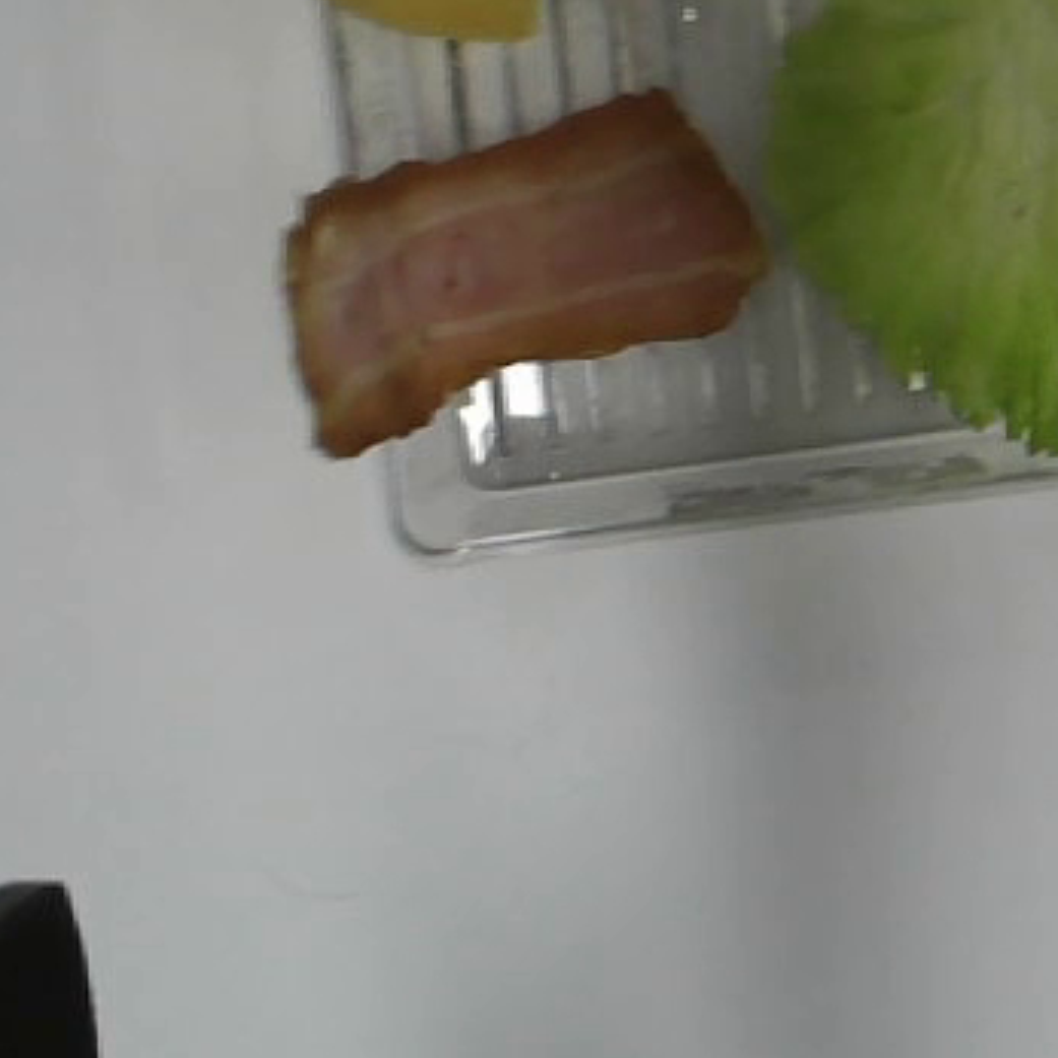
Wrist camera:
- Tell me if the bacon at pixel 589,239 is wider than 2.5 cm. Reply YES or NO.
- YES.
